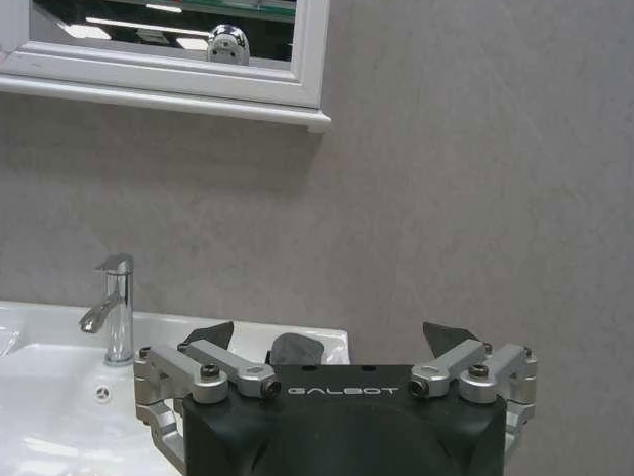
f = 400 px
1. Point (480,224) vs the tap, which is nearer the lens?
The tap.
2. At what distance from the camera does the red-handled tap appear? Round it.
Not in frame.
